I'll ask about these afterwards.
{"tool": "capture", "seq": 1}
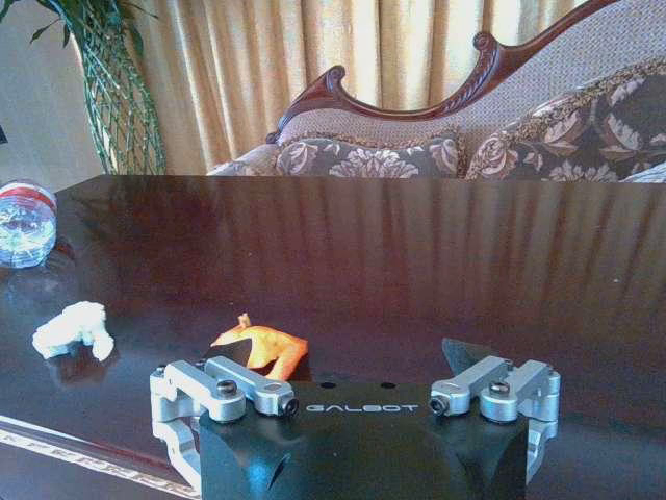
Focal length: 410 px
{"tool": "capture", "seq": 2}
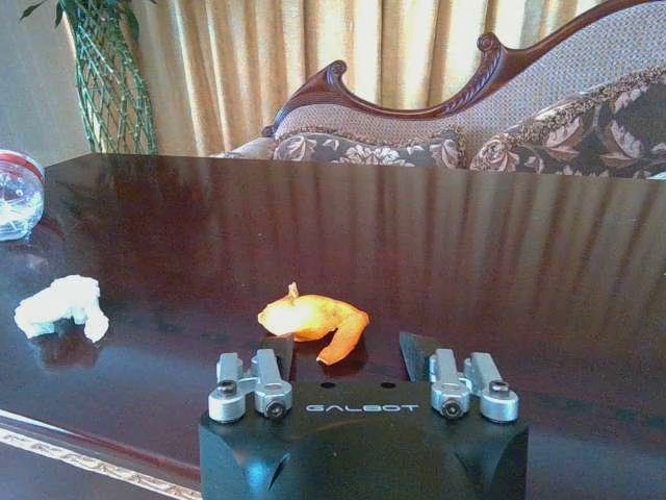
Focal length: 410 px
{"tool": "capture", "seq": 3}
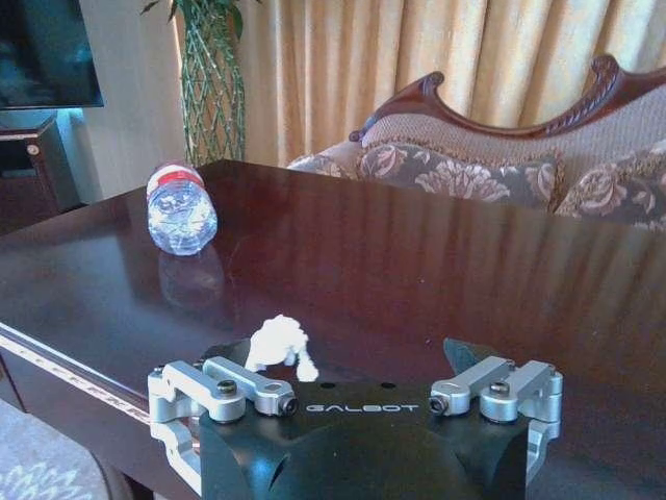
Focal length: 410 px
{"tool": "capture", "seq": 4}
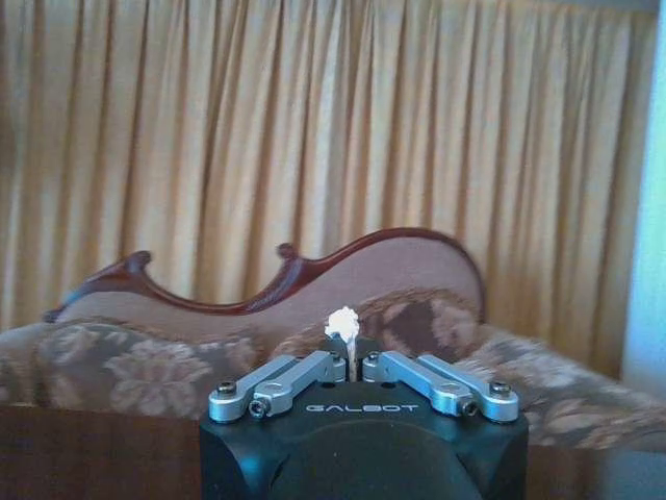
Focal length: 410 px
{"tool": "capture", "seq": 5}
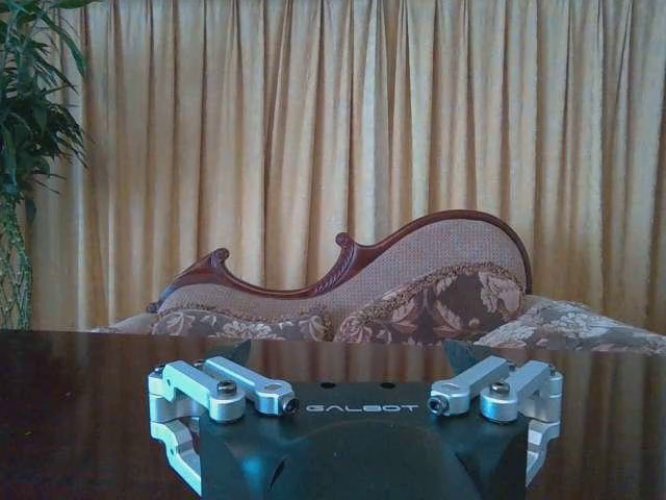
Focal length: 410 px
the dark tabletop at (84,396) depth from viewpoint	41.7 centimetres
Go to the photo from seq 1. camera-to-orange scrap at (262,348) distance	24.6 centimetres
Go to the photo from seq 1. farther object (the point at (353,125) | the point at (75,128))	the point at (75,128)
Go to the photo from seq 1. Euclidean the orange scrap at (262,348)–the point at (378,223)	23.2 centimetres
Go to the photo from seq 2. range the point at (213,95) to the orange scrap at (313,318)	240.4 centimetres
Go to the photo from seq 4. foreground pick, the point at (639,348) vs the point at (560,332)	the point at (639,348)
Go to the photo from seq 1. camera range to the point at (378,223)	43.9 centimetres
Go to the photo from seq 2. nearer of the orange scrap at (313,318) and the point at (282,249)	the orange scrap at (313,318)
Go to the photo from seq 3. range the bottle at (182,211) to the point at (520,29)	199.1 centimetres
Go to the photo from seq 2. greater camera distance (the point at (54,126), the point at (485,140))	the point at (54,126)
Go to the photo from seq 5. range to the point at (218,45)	231.3 centimetres
